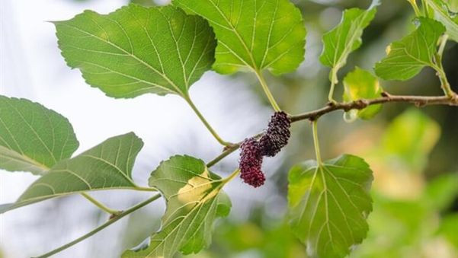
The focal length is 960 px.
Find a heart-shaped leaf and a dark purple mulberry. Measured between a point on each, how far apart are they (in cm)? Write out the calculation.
Heart-shaped leaf: at (138, 50), depth ≈ 47.8 cm
Dark purple mulberry: at (251, 163), depth ≈ 47.4 cm
Gap in the image plane ≈ 7.9 cm
Depth gap = 47.8 - 47.4 = 0.4 cm
Straight-line distance = √(gap in the image plane² + depth gap²) = √(7.9² + 0.4²) = 7.9 cm
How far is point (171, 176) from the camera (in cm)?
46.2
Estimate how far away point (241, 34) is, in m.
0.506
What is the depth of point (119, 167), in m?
0.466
